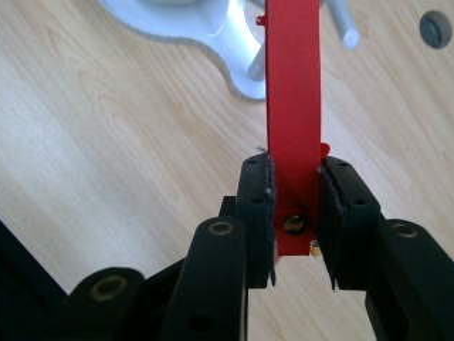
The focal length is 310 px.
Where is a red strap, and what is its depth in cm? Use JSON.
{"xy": [291, 20], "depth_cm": 8.8}
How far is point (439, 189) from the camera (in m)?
0.393
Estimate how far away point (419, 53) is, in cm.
38.4
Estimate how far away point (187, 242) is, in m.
0.321
